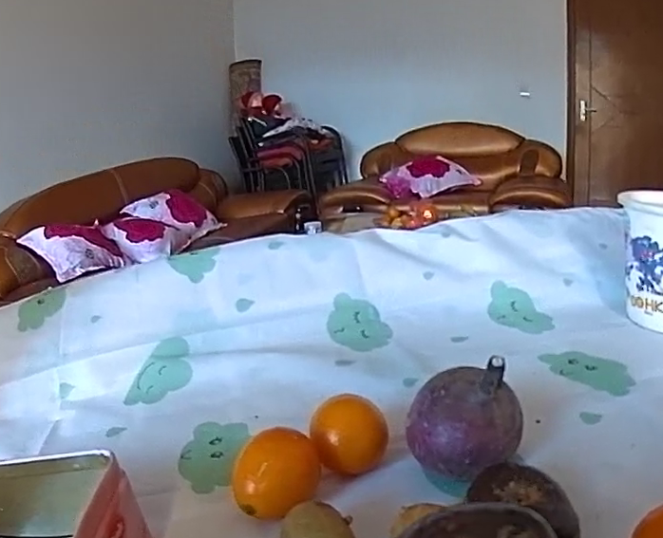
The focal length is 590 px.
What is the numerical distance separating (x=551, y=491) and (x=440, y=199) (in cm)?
317.5

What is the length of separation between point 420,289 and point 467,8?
4202 millimetres

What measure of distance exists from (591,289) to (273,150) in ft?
12.700

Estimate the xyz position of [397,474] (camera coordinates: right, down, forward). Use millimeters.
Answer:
(29, 92, 248)

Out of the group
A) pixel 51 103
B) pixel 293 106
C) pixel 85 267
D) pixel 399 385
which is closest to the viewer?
pixel 399 385

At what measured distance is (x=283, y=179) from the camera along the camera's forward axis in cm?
415.6

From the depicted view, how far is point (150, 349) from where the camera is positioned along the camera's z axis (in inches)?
16.04

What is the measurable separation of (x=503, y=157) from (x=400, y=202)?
0.865 meters

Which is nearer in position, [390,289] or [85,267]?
[390,289]

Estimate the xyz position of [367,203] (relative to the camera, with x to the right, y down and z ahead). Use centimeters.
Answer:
(20.3, -39.8, 352.6)

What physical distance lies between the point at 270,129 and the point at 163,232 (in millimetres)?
1680

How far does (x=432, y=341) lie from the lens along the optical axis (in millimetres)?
397

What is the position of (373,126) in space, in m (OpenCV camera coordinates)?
(0.282, -1.115, 4.448)

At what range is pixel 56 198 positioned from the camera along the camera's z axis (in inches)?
108.24

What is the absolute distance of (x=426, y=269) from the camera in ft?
1.482

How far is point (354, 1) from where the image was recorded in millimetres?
4277

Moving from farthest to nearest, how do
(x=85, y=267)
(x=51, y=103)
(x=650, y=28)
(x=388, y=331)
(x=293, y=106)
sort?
(x=293, y=106), (x=650, y=28), (x=51, y=103), (x=85, y=267), (x=388, y=331)

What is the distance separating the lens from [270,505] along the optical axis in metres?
0.219

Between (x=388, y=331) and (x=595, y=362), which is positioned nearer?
(x=595, y=362)

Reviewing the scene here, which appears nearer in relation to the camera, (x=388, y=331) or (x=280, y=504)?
(x=280, y=504)

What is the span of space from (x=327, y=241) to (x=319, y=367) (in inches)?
5.47

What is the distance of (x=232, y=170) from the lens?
14.971ft

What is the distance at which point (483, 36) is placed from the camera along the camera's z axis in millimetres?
4043
